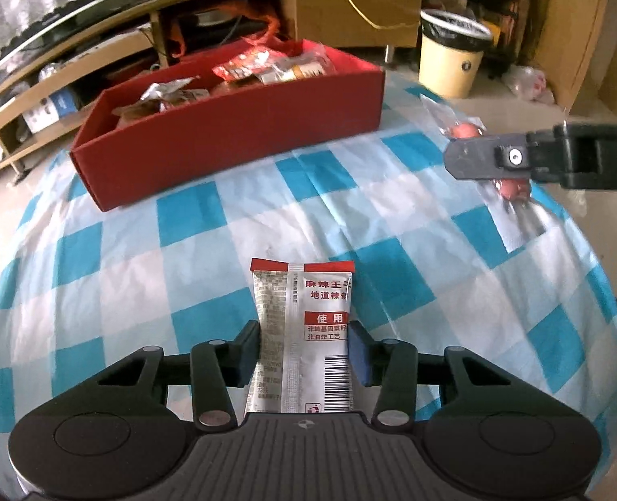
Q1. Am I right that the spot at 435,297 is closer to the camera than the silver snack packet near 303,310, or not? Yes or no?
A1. No

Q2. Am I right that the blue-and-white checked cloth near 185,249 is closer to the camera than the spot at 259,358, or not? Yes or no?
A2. No

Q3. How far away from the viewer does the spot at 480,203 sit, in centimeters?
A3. About 22.3 centimeters.

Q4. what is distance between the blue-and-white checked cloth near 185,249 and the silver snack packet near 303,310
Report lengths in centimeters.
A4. That's roughly 10.0 centimeters.

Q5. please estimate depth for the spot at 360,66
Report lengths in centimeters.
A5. It's roughly 25.5 centimeters from the lens.

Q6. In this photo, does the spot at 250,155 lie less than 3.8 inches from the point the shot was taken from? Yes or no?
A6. No

